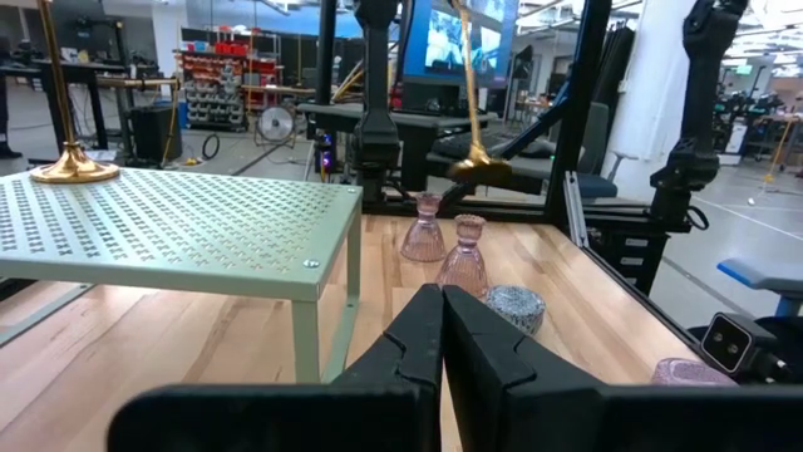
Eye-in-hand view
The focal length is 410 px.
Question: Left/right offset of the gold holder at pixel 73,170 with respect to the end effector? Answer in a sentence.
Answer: The horizontal offset in the image from the tool tip to the gold holder at pixel 73,170 is 31.5 centimeters left.

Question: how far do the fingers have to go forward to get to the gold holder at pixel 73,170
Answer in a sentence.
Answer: Along the gripper's pointing direction, the gold holder at pixel 73,170 lies ahead of the fingertips by 26.7 centimeters.

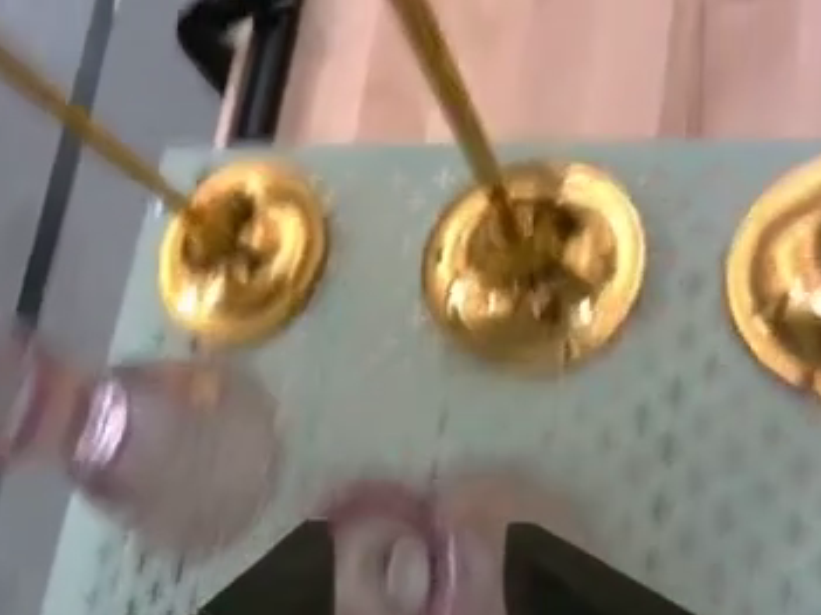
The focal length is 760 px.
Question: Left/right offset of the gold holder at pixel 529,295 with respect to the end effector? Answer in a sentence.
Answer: The horizontal offset in the image from the tool tip to the gold holder at pixel 529,295 is 4.0 centimeters right.

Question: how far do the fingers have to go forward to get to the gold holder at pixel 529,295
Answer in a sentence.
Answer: Along the gripper's pointing direction, the gold holder at pixel 529,295 lies ahead of the fingertips by 11.7 centimeters.

